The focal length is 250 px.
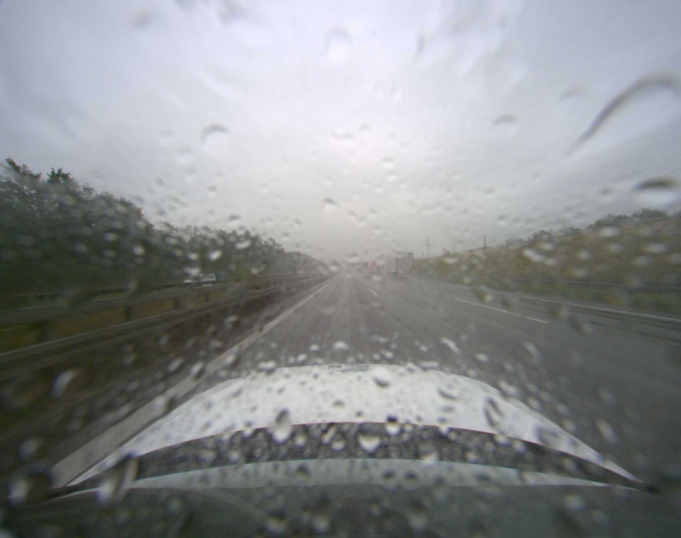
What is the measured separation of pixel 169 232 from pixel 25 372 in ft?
177

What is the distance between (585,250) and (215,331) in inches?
1037

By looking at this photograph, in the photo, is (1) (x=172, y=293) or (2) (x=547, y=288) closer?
(1) (x=172, y=293)

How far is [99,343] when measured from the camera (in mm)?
3900

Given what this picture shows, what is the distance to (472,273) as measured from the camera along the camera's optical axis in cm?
3192

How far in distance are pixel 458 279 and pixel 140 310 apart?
28.5 metres

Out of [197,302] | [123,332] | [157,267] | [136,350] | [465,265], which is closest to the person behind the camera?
[123,332]

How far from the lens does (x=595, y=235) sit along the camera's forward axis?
2177 centimetres

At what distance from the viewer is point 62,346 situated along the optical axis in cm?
336

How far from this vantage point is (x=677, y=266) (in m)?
12.8

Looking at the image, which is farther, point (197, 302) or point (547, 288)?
point (547, 288)

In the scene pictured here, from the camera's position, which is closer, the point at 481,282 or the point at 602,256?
the point at 602,256

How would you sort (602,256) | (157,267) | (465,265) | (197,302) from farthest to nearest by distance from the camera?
(157,267) → (465,265) → (602,256) → (197,302)

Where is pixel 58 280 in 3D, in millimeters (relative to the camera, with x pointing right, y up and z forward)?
(-28723, -1263, 25554)

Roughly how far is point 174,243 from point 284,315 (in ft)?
148

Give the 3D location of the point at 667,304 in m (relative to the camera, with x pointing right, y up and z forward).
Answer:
(12.32, -1.41, 9.73)

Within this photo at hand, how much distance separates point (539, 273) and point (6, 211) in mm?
47737

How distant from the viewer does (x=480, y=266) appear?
32746 millimetres

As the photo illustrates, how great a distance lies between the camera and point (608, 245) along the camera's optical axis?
62.0 ft

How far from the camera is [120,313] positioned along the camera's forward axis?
18.6ft

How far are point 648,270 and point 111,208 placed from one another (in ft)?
171

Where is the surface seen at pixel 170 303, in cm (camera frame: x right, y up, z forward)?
(-473, -96, 689)

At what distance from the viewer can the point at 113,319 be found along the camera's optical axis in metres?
5.24
